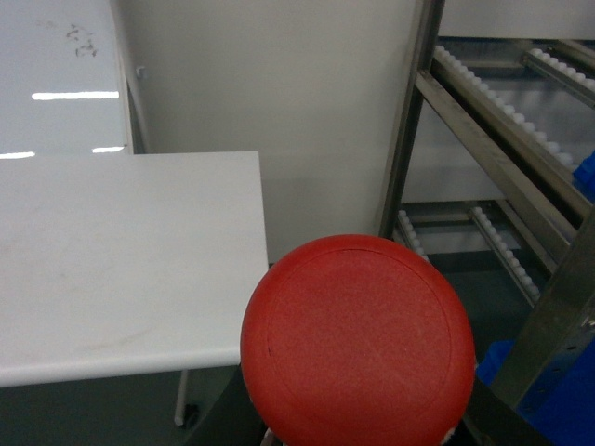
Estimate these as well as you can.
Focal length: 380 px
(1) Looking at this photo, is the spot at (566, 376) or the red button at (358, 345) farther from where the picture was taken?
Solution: spot at (566, 376)
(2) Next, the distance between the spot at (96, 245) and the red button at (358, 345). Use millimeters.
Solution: 544
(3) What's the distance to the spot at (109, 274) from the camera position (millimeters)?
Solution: 471
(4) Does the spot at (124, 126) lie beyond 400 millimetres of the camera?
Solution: yes
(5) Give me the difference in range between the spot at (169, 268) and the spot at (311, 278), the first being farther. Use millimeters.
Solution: 424
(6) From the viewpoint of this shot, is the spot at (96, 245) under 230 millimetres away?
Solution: no
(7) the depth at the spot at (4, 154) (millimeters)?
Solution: 735
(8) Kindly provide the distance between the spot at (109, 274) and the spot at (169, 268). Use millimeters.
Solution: 73
